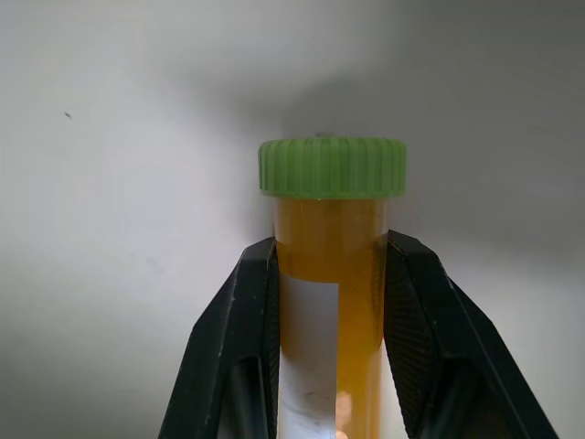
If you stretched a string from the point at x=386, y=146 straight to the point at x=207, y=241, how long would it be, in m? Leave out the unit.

0.064

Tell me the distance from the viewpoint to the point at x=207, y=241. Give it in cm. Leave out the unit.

11.2

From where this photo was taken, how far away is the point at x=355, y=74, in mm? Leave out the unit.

98

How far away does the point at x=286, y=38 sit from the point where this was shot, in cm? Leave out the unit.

9.8

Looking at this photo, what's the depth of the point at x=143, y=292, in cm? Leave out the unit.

11.8

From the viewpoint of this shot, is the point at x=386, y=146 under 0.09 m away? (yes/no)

yes

